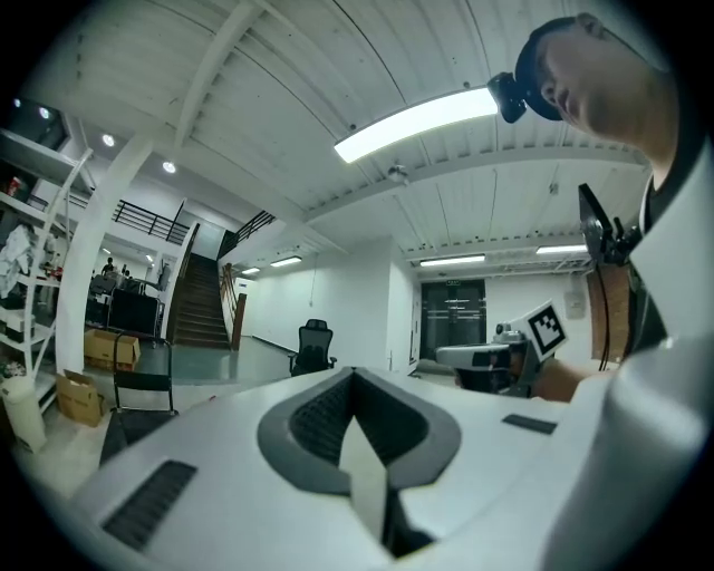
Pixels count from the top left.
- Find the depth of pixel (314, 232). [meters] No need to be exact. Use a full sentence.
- The camera is separated from pixel (314, 232) by 2.77 m.
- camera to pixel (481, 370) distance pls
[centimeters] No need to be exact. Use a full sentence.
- Looking through the camera, pixel (481, 370) is about 19 cm away.
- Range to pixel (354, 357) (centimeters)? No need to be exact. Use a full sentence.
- The camera is separated from pixel (354, 357) by 288 cm.
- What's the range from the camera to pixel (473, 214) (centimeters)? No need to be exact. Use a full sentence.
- Pixel (473, 214) sits 211 cm from the camera.
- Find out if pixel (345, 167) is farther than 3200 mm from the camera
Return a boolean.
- False
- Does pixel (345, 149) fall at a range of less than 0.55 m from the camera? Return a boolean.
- False
